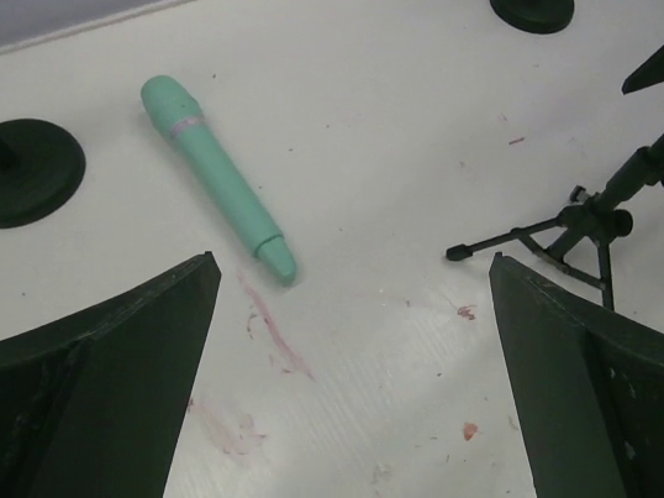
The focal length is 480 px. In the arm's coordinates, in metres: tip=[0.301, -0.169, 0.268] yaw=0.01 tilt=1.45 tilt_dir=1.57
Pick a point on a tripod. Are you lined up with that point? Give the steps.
Tripod: at (594, 216)
Where the gripper would land if it went straight down: (330, 416)
Offset right in the image: about 0.183 m
Offset up in the image: about 0.120 m
Image right, in the arm's axes = (cos(yaw), sin(yaw)) = (cos(0.01), sin(0.01)) = (1.000, 0.010)
Image up, in the arm's axes = (-sin(yaw), cos(yaw)) = (-0.010, 1.000)
Move = offset right * image right + offset up * image up = 0.183 * (1.000, 0.010) + 0.120 * (-0.010, 1.000) = (0.182, 0.122) m
Goal = tip + move = (0.301, -0.169) + (0.182, 0.122) = (0.483, -0.047) m
Distance to move = sqrt(0.182^2 + 0.122^2) = 0.219 m
Lined up (within 0.02 m)? 0.219 >= 0.02, so no
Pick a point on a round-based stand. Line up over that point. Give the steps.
Round-based stand: at (15, 195)
Where the gripper would land if it went straight down: (330, 416)
Offset right in the image: about -0.276 m
Offset up in the image: about 0.163 m
Image right, in the arm's axes = (cos(yaw), sin(yaw)) = (cos(0.01), sin(0.01)) = (1.000, 0.010)
Image up, in the arm's axes = (-sin(yaw), cos(yaw)) = (-0.010, 1.000)
Move = offset right * image right + offset up * image up = -0.276 * (1.000, 0.010) + 0.163 * (-0.010, 1.000) = (-0.278, 0.160) m
Goal = tip + move = (0.301, -0.169) + (-0.278, 0.160) = (0.023, -0.009) m
Distance to move = sqrt((-0.278)^2 + 0.160^2) = 0.321 m
Lined up before the move (within 0.02 m)? 0.321 >= 0.02, so no
